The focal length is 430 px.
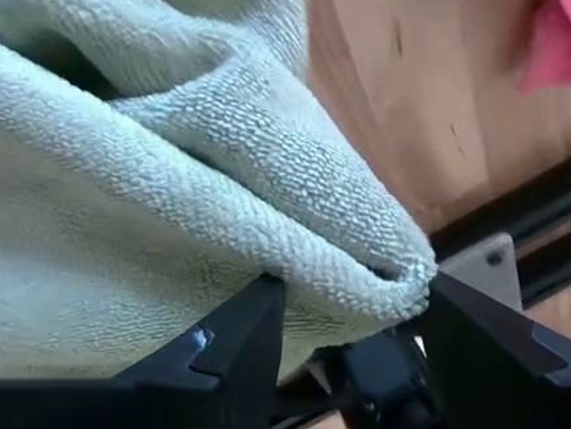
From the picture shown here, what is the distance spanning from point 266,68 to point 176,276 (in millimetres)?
57

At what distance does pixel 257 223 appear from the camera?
9.5cm

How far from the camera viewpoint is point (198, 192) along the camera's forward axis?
0.095 meters

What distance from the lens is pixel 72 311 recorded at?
0.122m

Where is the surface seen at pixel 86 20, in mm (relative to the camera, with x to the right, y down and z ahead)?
(-44, -43, 99)

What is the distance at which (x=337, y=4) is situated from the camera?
0.488 feet

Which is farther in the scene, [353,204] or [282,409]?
[282,409]

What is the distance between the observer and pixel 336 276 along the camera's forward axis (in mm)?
93

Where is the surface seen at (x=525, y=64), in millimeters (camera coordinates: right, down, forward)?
(103, -64, 177)

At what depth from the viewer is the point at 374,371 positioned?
0.177m

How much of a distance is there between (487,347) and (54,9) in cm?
11.2

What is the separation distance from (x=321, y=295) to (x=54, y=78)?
75 millimetres

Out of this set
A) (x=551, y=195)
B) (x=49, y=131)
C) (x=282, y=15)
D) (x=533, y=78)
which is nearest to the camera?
(x=49, y=131)

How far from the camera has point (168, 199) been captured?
0.095 meters

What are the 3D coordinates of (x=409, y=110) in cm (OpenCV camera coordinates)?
(5.2, -4.3, 17.6)

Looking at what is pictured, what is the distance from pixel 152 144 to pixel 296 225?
0.118ft

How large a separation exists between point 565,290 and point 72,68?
0.948 feet

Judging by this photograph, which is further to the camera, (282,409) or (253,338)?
(282,409)

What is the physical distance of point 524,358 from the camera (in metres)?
0.061

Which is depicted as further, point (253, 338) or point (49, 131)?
point (49, 131)

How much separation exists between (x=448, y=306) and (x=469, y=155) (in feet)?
0.430

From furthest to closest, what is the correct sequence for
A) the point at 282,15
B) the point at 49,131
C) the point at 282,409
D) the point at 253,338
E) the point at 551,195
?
the point at 282,409 > the point at 551,195 > the point at 282,15 > the point at 49,131 > the point at 253,338

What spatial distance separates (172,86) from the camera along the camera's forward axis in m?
0.103
